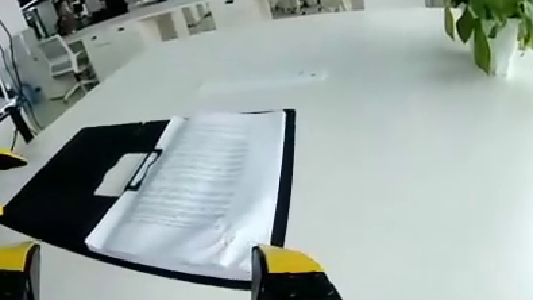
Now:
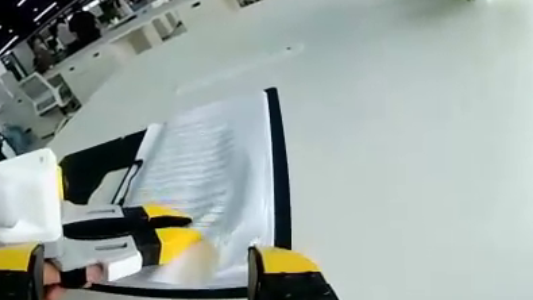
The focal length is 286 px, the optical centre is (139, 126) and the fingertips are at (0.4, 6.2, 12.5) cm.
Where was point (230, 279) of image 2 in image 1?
[233, 270]
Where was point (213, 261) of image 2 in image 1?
[218, 251]
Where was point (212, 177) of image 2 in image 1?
[224, 177]
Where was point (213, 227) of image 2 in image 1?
[220, 221]
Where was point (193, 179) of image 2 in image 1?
[207, 174]
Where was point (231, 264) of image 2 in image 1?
[235, 257]
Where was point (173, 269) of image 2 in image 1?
[182, 253]
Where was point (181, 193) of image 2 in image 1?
[194, 185]
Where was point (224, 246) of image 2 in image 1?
[229, 240]
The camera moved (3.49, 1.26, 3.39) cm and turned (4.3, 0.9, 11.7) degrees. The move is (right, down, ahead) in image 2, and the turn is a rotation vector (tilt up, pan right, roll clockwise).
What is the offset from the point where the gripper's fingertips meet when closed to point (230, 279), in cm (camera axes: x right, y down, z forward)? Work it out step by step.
Match in image 1: (233, 270)
Lens distortion: too large to triangulate
Estimated depth ~ 19.1 cm
Right of the camera ~ 7.0 cm
Down from the camera ~ 11.8 cm
Offset = (right, down, depth) - fingertips = (7.0, 11.8, 19.1) - (0.4, 6.2, 12.5) = (6.6, 5.6, 6.6) cm
Would the fingertips close on that exact spot? no
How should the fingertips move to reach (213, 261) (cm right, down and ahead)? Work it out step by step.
Match in image 1: (218, 251)
Lens distortion: too large to triangulate
Estimated depth ~ 21.2 cm
Right of the camera ~ 6.1 cm
Down from the camera ~ 11.2 cm
Offset = (right, down, depth) - fingertips = (6.1, 11.2, 21.2) - (0.4, 6.2, 12.5) = (5.7, 5.0, 8.7) cm
Would the fingertips close on that exact spot? no
